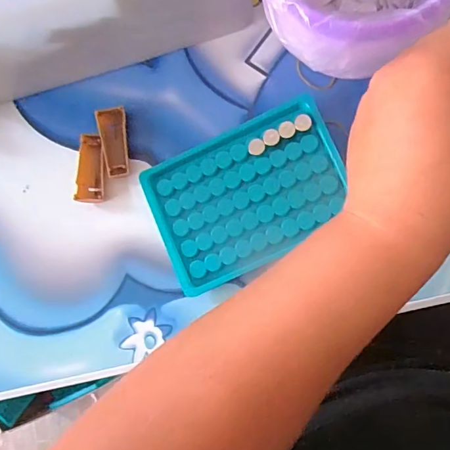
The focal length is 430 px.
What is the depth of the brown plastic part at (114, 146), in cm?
31.6
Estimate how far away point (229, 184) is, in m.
0.289
